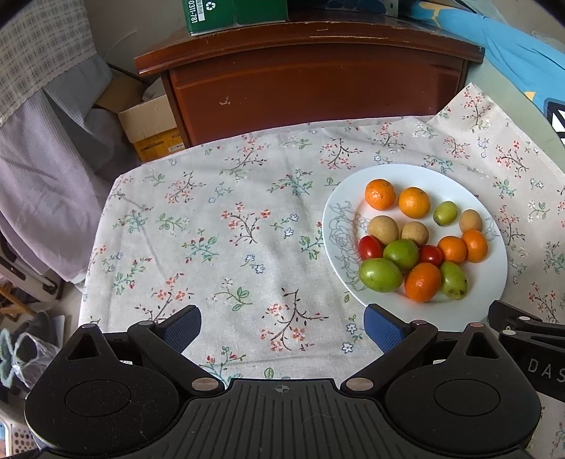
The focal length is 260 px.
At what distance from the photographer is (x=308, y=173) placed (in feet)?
1.01

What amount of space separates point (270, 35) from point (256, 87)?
0.08m

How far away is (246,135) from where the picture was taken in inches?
13.72

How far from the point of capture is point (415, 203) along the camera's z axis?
238 mm

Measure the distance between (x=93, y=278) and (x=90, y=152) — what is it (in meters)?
0.28

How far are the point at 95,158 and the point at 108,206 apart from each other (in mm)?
177

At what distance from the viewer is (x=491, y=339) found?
0.07m

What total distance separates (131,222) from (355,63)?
0.35m

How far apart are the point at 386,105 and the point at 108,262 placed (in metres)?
0.43

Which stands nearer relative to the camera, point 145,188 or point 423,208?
point 423,208

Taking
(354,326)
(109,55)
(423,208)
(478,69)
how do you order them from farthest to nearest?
(109,55), (478,69), (423,208), (354,326)

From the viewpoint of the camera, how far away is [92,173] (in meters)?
0.38

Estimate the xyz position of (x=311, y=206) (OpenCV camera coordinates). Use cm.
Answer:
(3.0, -4.1, 28.1)

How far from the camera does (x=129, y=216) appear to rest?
11.61 inches

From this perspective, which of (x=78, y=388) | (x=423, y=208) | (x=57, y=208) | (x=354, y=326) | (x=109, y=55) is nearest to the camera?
(x=78, y=388)

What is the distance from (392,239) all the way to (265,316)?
0.13m

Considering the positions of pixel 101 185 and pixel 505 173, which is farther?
pixel 101 185

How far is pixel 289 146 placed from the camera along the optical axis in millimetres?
330

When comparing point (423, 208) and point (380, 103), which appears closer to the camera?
point (423, 208)

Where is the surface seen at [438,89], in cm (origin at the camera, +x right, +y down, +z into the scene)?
(24.5, -24.5, 31.2)

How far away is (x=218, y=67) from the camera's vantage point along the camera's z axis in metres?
0.26

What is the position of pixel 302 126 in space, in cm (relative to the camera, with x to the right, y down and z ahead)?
(2.7, -16.5, 34.5)

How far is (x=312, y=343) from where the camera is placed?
19.9 centimetres
